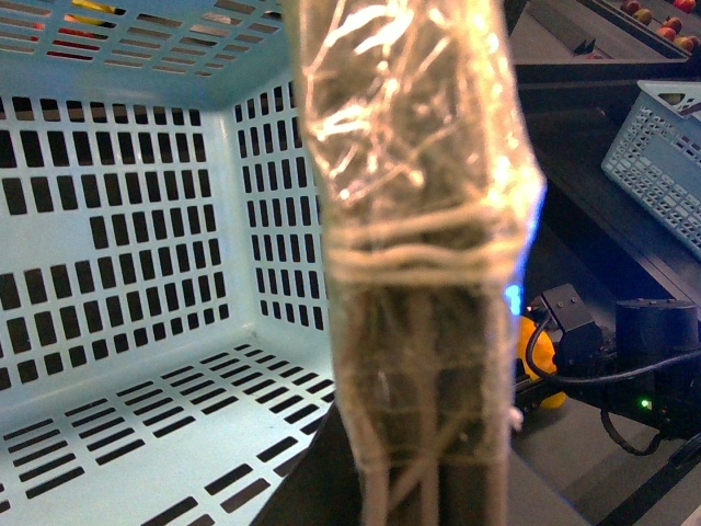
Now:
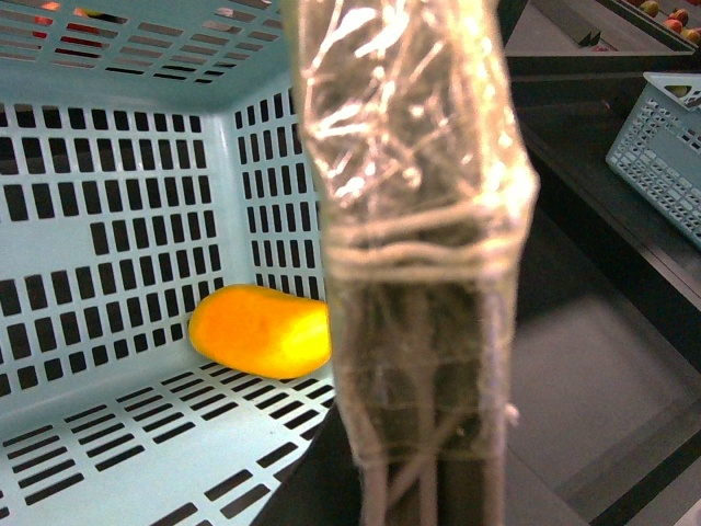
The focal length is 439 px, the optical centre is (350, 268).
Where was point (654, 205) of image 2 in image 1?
[650, 211]
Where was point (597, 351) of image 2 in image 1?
hidden
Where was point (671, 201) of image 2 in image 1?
[667, 207]
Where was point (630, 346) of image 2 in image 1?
hidden
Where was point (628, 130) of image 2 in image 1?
[623, 138]
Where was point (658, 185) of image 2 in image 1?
[654, 192]
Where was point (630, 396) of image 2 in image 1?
hidden
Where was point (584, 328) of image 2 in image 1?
hidden
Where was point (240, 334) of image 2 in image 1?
moved
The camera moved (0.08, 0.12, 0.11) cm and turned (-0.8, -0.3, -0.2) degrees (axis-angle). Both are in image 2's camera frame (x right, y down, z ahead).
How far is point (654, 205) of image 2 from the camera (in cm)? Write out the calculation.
Same point in image 1: (650, 211)
Lens distortion: small
With the camera's turn undone = (650, 211) rotated by (0.8, 0.3, 0.2) degrees = (654, 206)
Shift in y = 206 − 205 = 1 px, too small to triangulate
Estimated depth ≈ 88.1 cm
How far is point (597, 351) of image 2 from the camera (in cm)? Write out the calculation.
Same point in image 1: hidden, so can't triangulate
Estimated depth ≈ 64.2 cm
